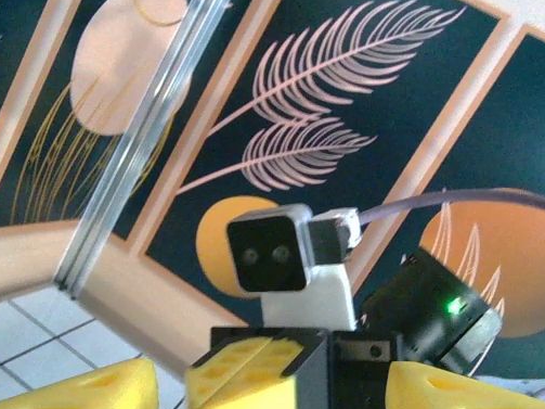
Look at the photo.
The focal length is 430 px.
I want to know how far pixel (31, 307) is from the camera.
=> The depth of pixel (31, 307) is 64.0 cm.
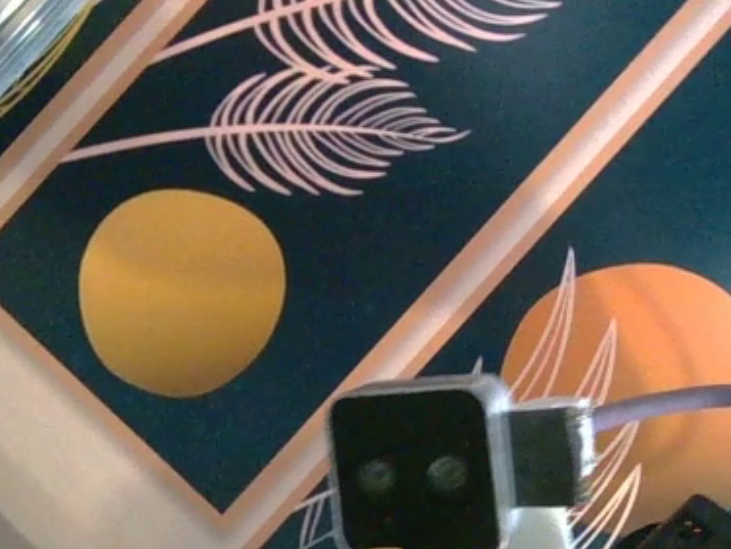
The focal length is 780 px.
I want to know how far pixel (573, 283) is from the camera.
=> The depth of pixel (573, 283) is 64.4 cm.
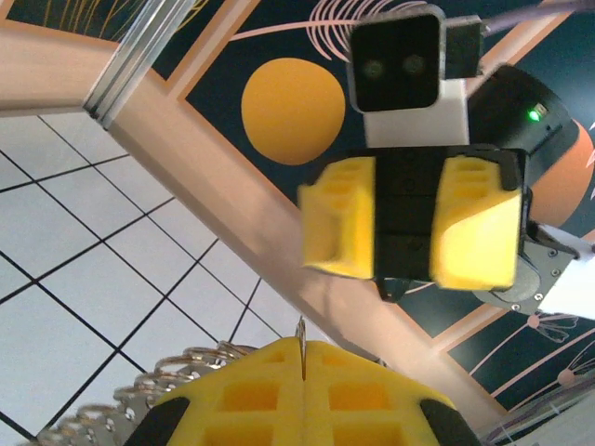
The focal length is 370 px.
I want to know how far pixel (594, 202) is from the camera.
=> The depth of pixel (594, 202) is 60.8 cm.
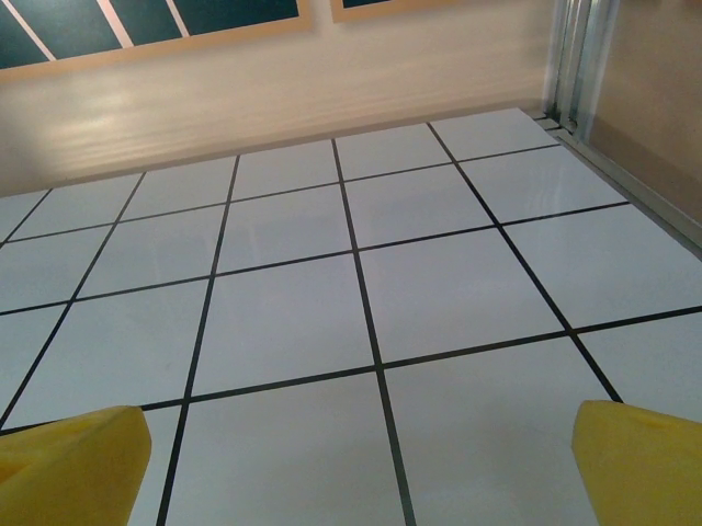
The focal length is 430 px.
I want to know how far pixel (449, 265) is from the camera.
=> The depth of pixel (449, 265) is 27.3 cm.
